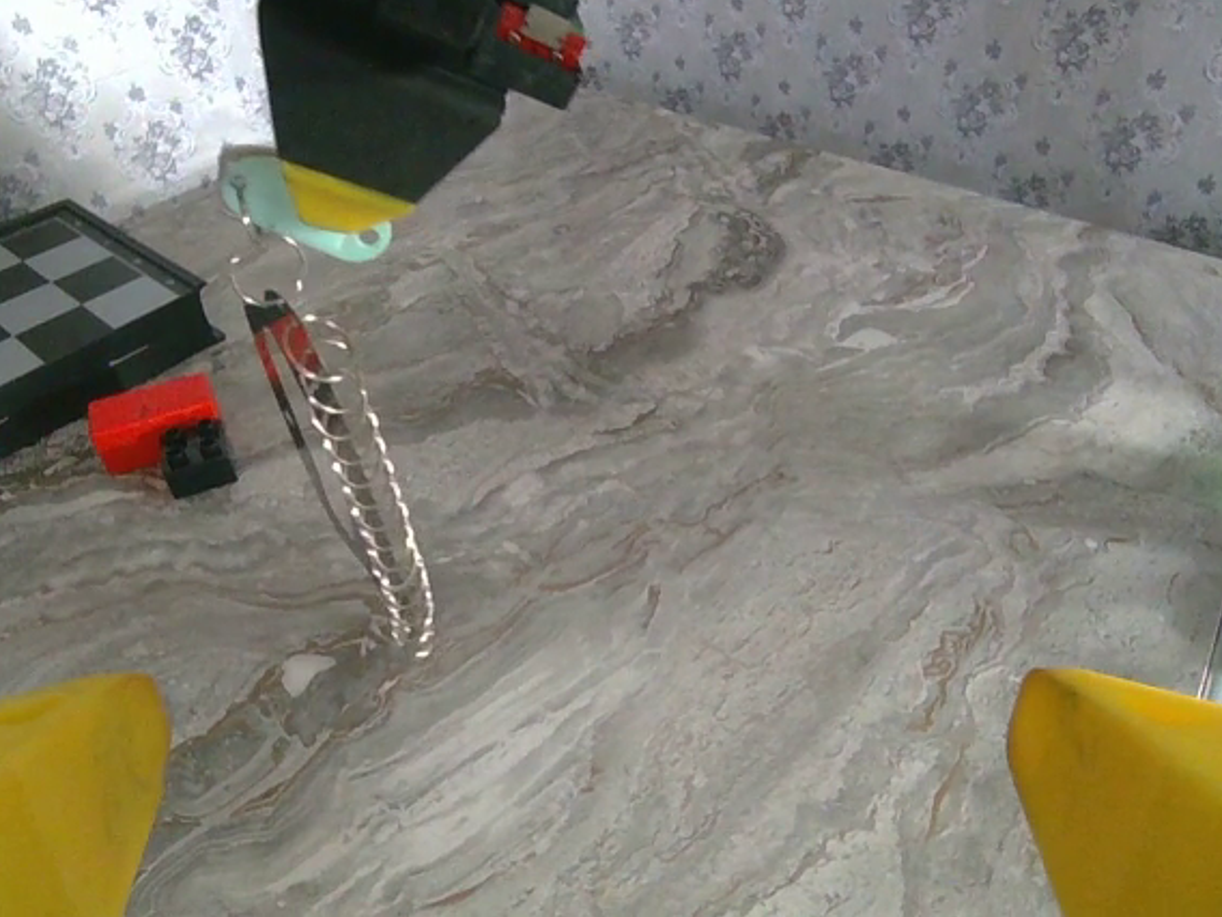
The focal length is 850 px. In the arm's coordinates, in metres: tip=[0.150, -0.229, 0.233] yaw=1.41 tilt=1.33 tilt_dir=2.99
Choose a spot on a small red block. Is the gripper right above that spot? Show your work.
Small red block: pixel (128, 422)
Going straight down, the gripper lands: below the picture
Gap right in the picture: about -0.236 m
Gap up in the picture: about 0.272 m
Picture right, in the arm's axes = (cos(yaw), sin(yaw)) = (cos(1.41), sin(1.41)) = (0.160, 0.987)
Picture up, in the arm's axes = (-sin(yaw), cos(yaw)) = (-0.987, 0.160)
Move = gap right * picture right + gap up * picture up = -0.236 * (0.160, 0.987) + 0.272 * (-0.987, 0.160) = (-0.306, -0.189) m
Goal = tip + move = (0.150, -0.229) + (-0.306, -0.189) = (-0.156, -0.418) m
Distance to move = sqrt((-0.306)^2 + (-0.189)^2) = 0.360 m
Lined up (within 0.02 m)? 0.360 >= 0.02, so no
